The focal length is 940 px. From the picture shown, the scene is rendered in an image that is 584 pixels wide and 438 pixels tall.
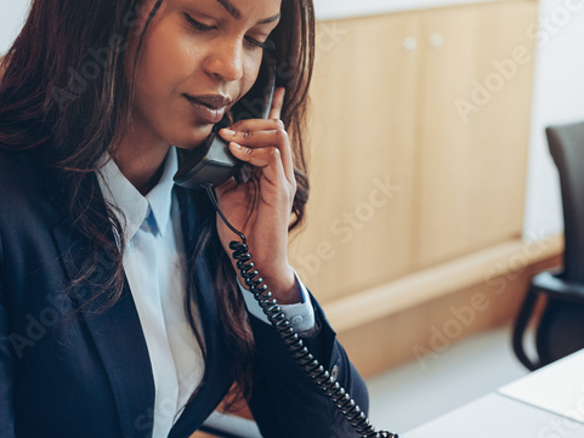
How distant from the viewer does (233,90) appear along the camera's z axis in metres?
1.08

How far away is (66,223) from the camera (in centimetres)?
103

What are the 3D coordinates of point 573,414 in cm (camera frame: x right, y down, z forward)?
(39, 27, 133)

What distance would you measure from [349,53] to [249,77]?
1.81 metres

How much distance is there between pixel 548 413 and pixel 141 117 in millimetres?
695

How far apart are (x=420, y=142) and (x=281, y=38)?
2068 mm

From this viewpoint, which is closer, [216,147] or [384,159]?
[216,147]

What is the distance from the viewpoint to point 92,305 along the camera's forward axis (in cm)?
103

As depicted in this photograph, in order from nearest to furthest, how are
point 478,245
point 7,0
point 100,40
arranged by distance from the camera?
point 100,40, point 7,0, point 478,245

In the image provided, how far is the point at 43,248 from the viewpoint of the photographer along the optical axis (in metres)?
1.00

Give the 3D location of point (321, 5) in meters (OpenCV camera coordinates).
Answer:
(0.08, -0.61, 2.78)

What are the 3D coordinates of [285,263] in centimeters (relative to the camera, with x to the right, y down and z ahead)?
(-1, 6, 116)

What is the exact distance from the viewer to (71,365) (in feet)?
3.28

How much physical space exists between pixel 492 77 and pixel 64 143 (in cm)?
260

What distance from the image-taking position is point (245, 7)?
3.40 ft

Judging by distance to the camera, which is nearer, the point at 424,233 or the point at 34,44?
the point at 34,44

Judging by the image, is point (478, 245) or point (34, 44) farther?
point (478, 245)

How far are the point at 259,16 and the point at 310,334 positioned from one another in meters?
0.38

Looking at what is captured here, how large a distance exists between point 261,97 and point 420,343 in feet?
7.91

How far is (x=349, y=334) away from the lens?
10.4 feet

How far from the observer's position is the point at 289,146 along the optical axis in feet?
4.02

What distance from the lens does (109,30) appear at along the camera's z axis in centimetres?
101

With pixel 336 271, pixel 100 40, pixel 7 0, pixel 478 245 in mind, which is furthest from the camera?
pixel 478 245
